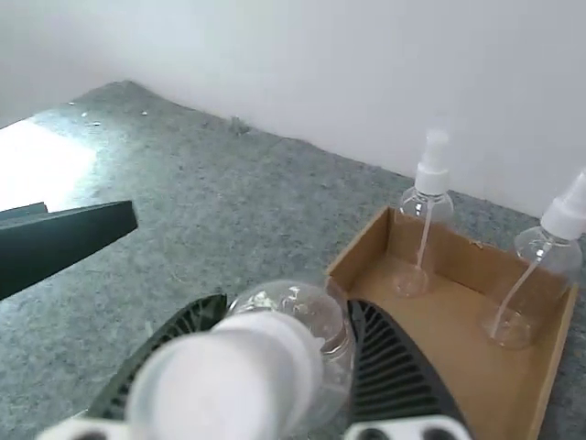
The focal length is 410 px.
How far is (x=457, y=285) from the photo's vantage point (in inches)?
13.67

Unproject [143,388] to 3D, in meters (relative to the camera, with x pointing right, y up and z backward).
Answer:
(-0.027, -0.031, -0.076)

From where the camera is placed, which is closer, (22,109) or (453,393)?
(453,393)

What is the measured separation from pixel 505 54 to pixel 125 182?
399 millimetres

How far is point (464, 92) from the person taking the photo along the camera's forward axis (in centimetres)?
39.0

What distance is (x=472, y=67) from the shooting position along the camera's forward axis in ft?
1.225

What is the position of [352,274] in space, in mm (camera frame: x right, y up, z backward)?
(52, -47, -340)

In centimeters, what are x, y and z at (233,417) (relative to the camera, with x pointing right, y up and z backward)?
(-0.9, -3.3, -6.9)

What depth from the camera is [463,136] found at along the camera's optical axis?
1.365 ft

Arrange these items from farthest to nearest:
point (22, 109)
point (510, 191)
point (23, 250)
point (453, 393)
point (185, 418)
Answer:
point (22, 109) > point (510, 191) > point (453, 393) > point (23, 250) > point (185, 418)

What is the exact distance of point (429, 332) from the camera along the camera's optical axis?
0.318m

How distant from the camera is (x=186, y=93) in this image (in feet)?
1.960

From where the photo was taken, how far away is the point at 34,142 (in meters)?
0.538

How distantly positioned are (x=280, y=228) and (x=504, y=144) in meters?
0.230

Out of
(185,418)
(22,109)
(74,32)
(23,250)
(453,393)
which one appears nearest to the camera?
(185,418)

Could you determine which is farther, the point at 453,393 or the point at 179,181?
the point at 179,181

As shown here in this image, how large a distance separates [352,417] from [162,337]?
0.158 ft

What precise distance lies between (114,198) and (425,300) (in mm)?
332

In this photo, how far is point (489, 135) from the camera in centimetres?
40.2

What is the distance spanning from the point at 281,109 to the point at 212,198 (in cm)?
15.4

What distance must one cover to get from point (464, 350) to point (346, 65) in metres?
0.296

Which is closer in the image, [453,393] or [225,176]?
[453,393]

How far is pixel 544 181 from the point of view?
403 mm
